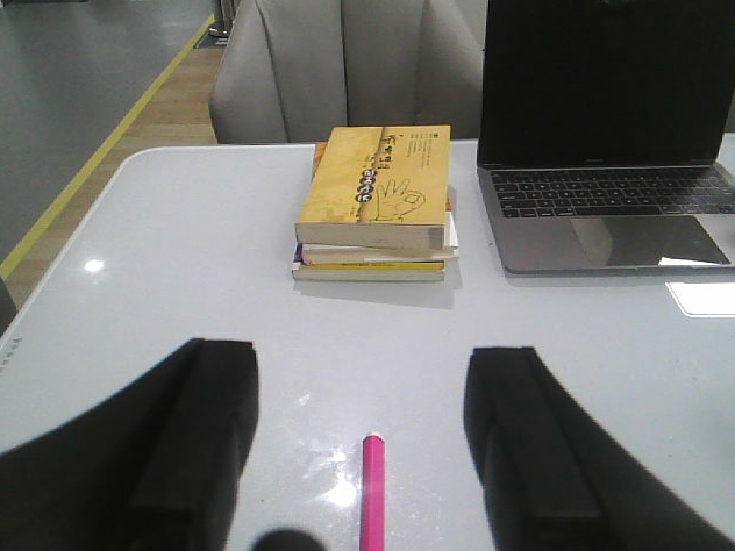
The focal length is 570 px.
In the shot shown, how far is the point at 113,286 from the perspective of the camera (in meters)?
0.582

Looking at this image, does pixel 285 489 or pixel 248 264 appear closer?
pixel 285 489

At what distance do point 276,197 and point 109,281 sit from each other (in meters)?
0.215

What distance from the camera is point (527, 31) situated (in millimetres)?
643

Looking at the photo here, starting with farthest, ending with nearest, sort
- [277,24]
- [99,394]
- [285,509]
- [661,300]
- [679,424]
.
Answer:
1. [277,24]
2. [661,300]
3. [99,394]
4. [679,424]
5. [285,509]

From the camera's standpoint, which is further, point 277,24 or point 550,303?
point 277,24

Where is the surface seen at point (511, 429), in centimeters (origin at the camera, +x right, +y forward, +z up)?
(2.1, 8.6, -2.3)

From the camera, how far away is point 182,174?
750 millimetres

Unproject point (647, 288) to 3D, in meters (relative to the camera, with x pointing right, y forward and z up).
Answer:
(0.270, 0.556, -0.013)

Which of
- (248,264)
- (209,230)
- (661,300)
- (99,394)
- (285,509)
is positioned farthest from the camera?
(209,230)

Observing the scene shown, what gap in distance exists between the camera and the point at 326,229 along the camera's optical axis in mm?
552

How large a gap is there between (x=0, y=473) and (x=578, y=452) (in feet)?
0.242

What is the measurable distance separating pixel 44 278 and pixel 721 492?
24.56 inches

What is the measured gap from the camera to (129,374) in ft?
1.619

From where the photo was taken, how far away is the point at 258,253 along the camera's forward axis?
2.023ft

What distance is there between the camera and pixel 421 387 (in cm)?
47.4

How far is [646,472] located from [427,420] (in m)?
0.383

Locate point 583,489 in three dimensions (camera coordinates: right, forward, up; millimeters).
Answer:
(27, 75, -27)

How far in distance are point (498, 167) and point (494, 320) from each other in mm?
267

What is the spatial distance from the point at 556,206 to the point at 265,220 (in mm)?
336

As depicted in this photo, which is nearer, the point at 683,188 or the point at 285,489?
the point at 285,489

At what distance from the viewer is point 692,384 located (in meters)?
0.468

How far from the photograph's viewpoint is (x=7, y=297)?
71.4 centimetres
